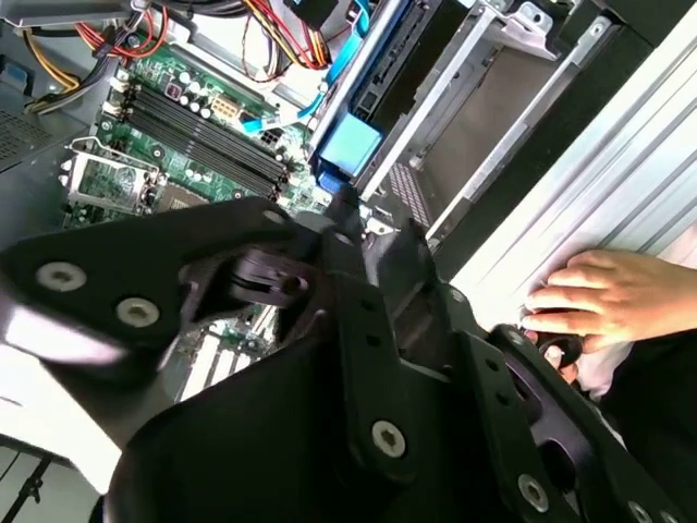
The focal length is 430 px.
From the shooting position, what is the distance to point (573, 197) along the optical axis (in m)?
0.405

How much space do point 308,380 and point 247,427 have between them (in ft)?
0.052

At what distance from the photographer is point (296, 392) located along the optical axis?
0.075 meters

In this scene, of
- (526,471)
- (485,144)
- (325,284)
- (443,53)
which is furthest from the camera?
(485,144)

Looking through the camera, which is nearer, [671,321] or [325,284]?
[325,284]

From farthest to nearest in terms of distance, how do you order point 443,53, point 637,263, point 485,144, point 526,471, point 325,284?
point 637,263, point 485,144, point 443,53, point 325,284, point 526,471

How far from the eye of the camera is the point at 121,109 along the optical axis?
33.4 centimetres

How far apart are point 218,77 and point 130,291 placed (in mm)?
313

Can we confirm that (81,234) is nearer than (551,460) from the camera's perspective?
Yes

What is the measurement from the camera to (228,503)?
0.181 feet

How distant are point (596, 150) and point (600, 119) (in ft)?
0.092

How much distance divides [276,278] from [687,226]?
18.52 inches

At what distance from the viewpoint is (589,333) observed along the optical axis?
42.7cm

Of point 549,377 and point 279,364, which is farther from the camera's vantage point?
point 549,377

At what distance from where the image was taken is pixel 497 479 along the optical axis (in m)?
0.069

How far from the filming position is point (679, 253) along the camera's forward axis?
437mm

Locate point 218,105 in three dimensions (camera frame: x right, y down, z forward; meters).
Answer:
(-0.100, -0.120, 0.334)

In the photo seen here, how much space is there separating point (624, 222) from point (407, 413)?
0.438 m

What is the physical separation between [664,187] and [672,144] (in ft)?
0.138

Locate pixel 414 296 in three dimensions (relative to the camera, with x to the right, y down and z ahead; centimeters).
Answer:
(2.0, 1.1, 12.9)

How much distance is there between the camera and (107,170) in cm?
37.3

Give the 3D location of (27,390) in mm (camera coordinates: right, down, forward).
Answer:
(-49, 20, 65)

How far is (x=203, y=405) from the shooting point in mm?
65
